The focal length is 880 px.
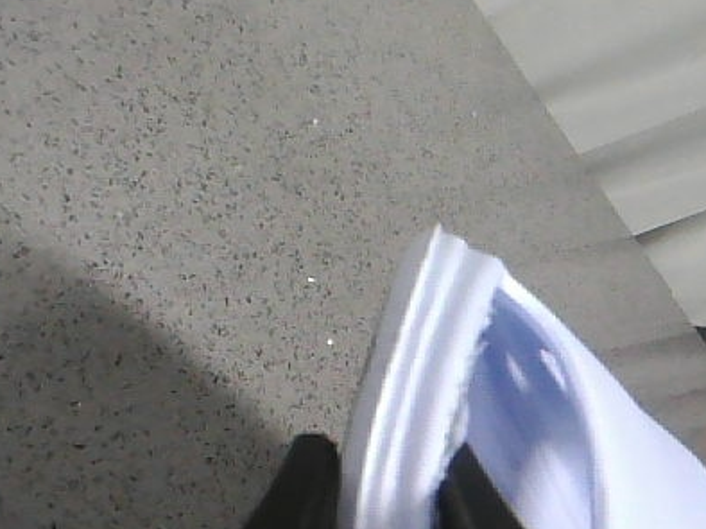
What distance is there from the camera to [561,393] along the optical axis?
146 mm

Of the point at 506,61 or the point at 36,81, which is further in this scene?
the point at 506,61

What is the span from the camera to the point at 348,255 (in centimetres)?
40.6

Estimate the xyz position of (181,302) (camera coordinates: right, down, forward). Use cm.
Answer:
(-5.9, 1.3, 31.0)

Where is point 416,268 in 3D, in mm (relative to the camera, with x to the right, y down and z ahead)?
(8, 0, 117)

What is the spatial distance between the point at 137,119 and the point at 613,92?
471mm

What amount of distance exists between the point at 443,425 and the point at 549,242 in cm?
54.8

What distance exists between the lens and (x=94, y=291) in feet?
0.918

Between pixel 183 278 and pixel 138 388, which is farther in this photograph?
pixel 183 278

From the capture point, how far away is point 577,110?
702mm

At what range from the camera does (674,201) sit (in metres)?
0.780

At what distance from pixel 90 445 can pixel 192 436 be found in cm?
4.2

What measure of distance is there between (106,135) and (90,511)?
122 mm

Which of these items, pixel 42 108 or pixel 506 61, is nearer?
pixel 42 108

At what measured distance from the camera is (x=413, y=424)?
0.100 meters

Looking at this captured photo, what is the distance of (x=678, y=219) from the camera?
2.652 ft

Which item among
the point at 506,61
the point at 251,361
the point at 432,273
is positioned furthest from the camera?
the point at 506,61

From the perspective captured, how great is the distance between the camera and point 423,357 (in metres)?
0.105

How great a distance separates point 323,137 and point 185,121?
3.64 inches

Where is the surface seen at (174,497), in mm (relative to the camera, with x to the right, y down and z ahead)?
(-57, 74, 286)

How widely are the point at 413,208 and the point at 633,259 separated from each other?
0.399 meters

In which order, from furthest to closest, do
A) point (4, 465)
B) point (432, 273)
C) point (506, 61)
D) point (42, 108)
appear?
point (506, 61), point (42, 108), point (4, 465), point (432, 273)

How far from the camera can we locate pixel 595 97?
0.692 m
